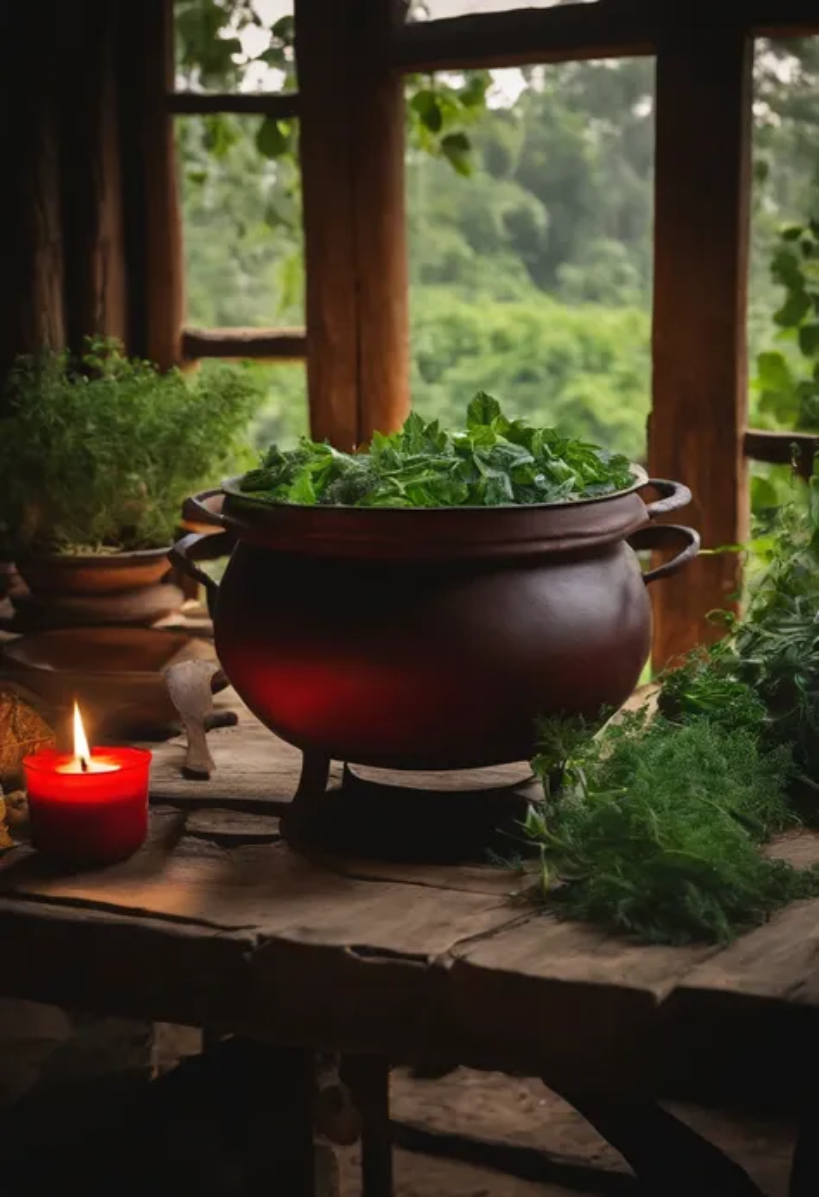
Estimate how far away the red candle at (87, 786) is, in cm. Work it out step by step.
Opposite edges: (75, 704), (75, 867)
Real size ≈ 22.2 cm
Apparent size = 867 - 704 = 163 px
Focal length ≈ 1710 px
Distance from the camera = focal length · real size / apparent size = 1710 · 22.2 / 163 = 232.9 cm
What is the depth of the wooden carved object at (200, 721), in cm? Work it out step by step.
Opposite edges: (186, 659), (210, 778)
Real size ≈ 19.8 cm
Apparent size = √((210 - 186)² + (778 - 659)²) = 121 px
Distance from the camera = focal length · real size / apparent size = 1710 · 19.8 / 121 = 279.8 cm
